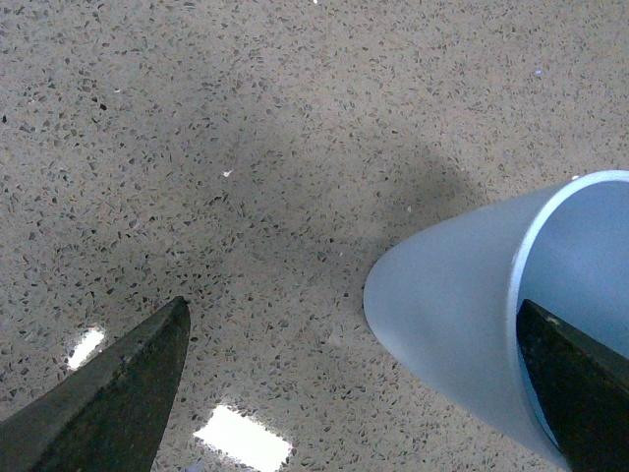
* **L/R offset to the blue cup at (458,310):** right: 2.9 cm
* **the blue cup at (458,310) distance from viewpoint:** 10.3 cm
